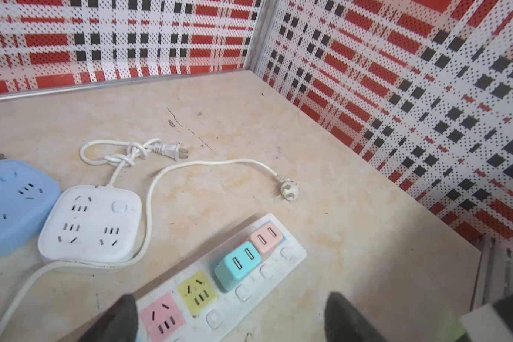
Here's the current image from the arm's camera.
The gripper backs away from the white power strip located at (x=277, y=266) by moving to the left.
Out of the teal plug located at (x=236, y=266) and the pink plug located at (x=266, y=236), the one positioned closer to the gripper's fingertips is the teal plug.
